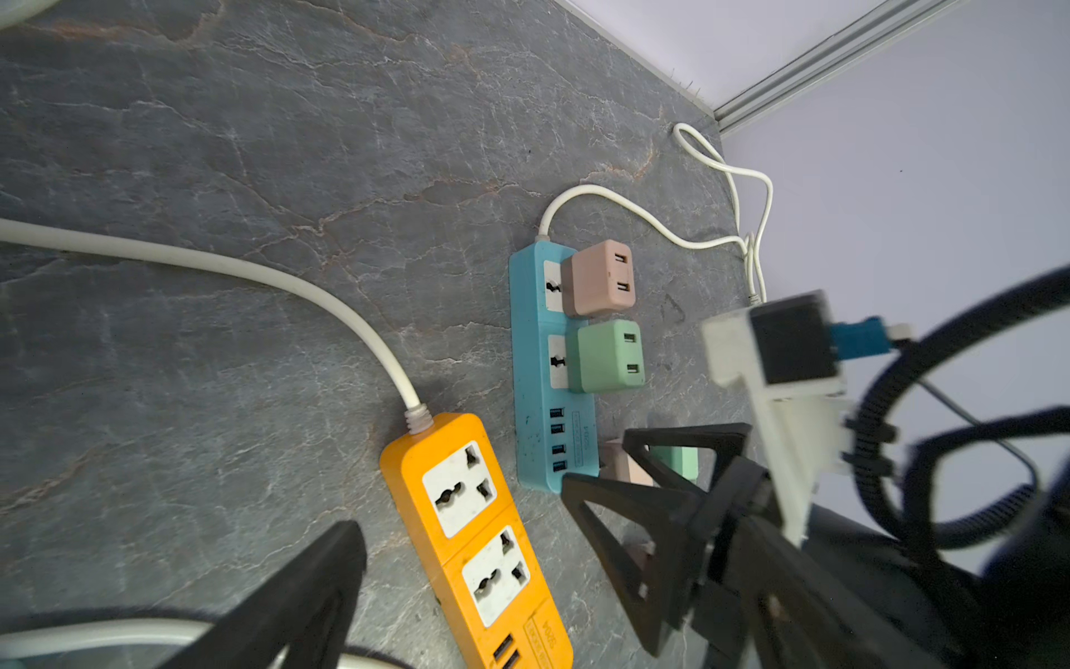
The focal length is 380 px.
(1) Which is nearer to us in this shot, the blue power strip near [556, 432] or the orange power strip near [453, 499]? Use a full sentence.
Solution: Checking the blue power strip near [556, 432] against the orange power strip near [453, 499], the one with less depth is the orange power strip.
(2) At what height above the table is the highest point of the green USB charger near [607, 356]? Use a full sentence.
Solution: The top of the green USB charger near [607, 356] is 76 mm above the table.
